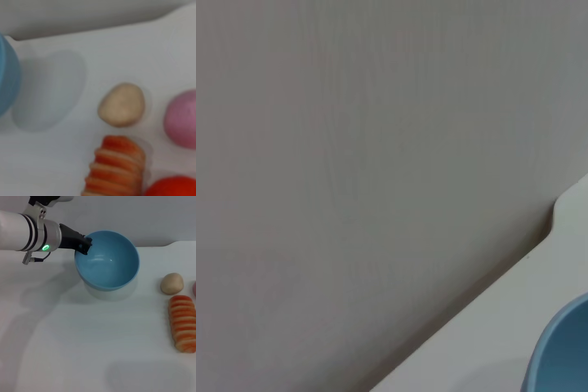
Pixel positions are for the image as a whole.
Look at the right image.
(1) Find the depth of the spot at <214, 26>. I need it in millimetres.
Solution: Somewhere near 193 mm.
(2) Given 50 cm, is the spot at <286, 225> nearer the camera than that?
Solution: Yep.
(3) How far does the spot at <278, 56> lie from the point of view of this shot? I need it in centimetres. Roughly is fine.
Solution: I'd say 22 cm.
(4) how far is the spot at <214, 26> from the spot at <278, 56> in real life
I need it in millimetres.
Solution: 30 mm
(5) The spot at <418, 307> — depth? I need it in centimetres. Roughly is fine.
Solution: Approximately 39 cm.
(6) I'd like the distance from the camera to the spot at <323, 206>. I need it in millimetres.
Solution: Estimated at 272 mm.
